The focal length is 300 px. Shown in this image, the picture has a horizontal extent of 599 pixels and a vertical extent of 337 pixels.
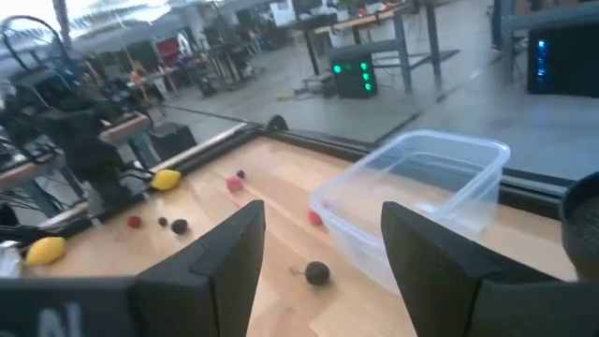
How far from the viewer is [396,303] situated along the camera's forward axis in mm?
267

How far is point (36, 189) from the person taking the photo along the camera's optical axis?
1587mm

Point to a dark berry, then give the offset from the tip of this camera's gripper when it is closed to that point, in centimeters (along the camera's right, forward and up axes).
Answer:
(318, 272), offset (0.9, 19.9, -8.8)

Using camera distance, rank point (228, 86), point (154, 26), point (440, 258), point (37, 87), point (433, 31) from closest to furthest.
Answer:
point (440, 258)
point (37, 87)
point (433, 31)
point (154, 26)
point (228, 86)

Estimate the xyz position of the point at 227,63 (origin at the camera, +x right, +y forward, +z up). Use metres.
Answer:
(-0.980, 4.176, 1.437)

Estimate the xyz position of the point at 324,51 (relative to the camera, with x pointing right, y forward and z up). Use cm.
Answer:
(30.9, 371.9, 141.6)

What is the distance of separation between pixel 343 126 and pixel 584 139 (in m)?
1.676

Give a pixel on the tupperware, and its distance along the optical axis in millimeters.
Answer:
(422, 196), 381 millimeters

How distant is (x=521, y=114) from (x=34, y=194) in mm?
3002

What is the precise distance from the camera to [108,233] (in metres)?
0.564

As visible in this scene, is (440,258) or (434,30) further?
(434,30)

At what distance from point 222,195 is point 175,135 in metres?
2.090

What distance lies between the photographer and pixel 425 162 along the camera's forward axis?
1.204ft

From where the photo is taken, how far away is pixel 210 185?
0.618 m

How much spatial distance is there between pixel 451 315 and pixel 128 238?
1.869 feet

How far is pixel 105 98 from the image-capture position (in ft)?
1.680

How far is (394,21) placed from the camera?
9.692 feet

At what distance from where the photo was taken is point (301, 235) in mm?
392

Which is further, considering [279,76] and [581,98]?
[279,76]
